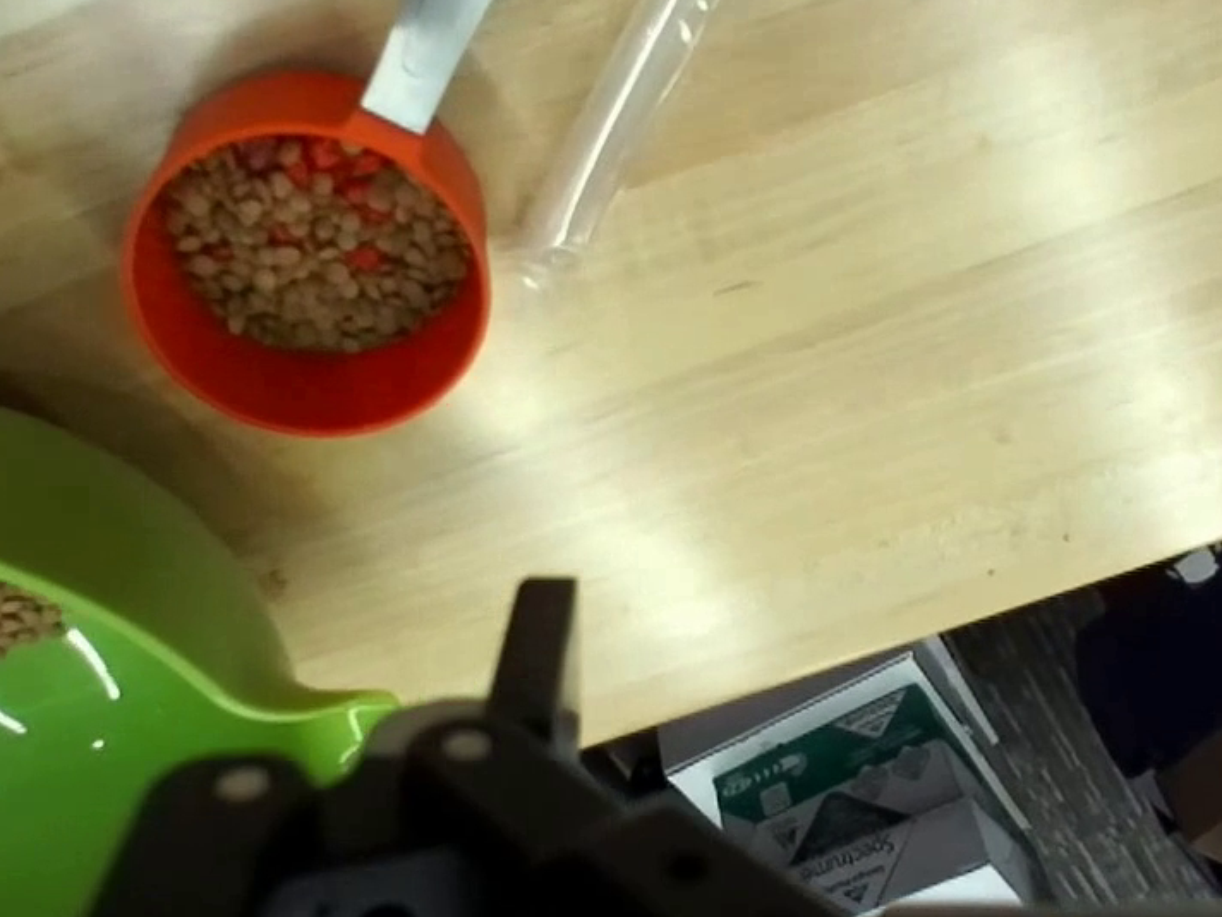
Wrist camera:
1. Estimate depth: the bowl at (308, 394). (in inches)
About 11.4 in.
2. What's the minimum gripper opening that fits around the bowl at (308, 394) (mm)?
The bowl at (308, 394): about 76 mm.
